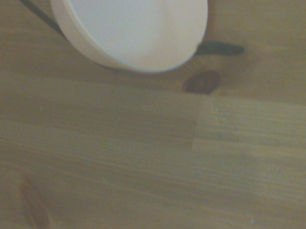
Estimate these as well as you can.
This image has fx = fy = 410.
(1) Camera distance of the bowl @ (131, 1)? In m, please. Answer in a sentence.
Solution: The range from the camera to the bowl @ (131, 1) is 0.321 m.
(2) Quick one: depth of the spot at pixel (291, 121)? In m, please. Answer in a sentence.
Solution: The spot at pixel (291, 121) is at a depth of 0.301 m.
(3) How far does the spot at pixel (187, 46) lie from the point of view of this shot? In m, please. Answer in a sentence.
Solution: As far as I can tell, the spot at pixel (187, 46) is 0.319 m from the camera.
